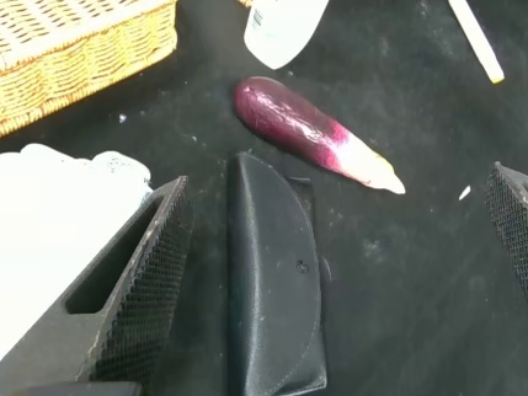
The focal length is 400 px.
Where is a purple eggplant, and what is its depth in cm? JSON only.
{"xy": [275, 112], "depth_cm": 32.3}
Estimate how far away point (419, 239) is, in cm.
35.8
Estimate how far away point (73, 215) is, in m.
0.201
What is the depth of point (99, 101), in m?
0.311
